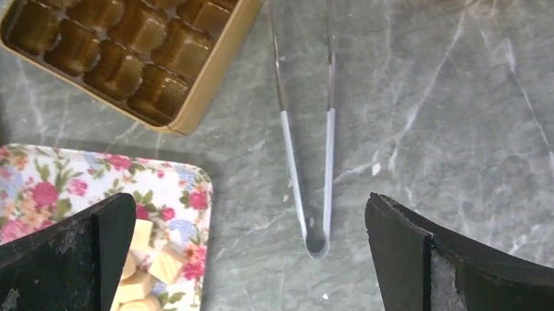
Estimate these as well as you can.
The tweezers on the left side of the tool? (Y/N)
N
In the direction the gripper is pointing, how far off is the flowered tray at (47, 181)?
About 142 millimeters.
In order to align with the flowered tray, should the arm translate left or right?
Left, I think.
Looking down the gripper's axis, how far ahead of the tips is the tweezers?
I'd say 85 millimeters.
